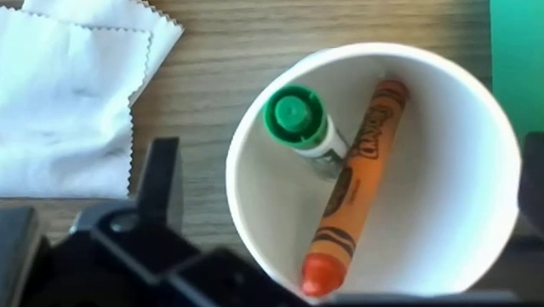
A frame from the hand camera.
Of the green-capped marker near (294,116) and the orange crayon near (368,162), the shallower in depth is the green-capped marker.
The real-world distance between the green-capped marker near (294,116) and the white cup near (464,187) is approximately 7.7 cm.
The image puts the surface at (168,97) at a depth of 30.2 cm.
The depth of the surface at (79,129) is 29.8 cm.
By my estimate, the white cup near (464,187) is 22.3 cm from the camera.
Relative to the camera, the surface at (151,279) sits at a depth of 9.8 cm.
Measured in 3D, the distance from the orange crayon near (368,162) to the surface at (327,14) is 8.6 cm.
